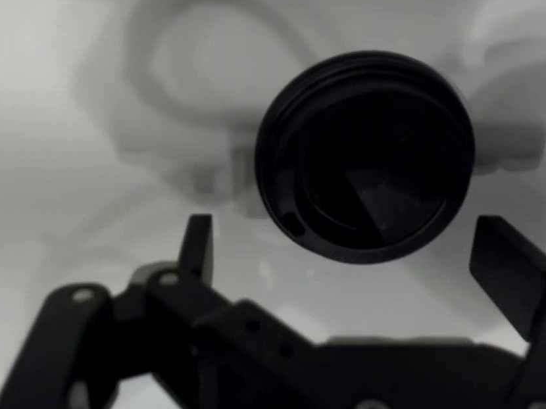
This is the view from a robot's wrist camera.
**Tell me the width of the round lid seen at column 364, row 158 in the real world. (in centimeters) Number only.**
6.9

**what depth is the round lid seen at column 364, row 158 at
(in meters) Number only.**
0.154

